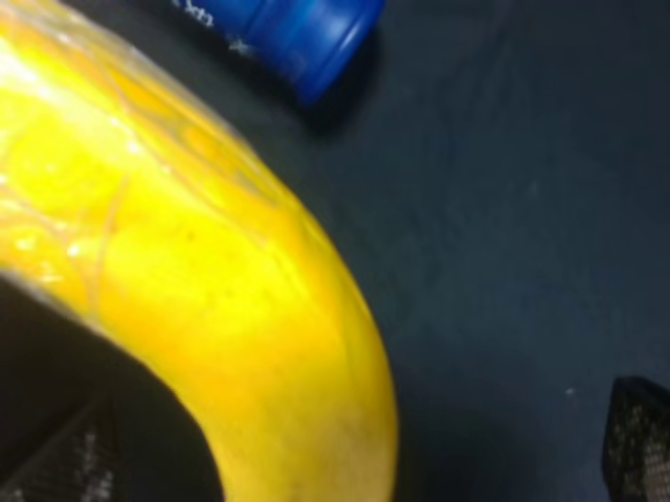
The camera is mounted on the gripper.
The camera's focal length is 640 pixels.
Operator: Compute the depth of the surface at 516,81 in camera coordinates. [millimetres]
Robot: 285 mm, roughly.
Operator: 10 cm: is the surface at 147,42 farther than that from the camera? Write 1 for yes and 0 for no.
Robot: 1
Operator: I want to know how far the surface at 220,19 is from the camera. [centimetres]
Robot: 21 cm or so.
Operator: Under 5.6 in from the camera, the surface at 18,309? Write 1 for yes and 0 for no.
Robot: 0
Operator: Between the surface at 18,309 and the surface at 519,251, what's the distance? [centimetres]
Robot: My estimate is 23 cm.
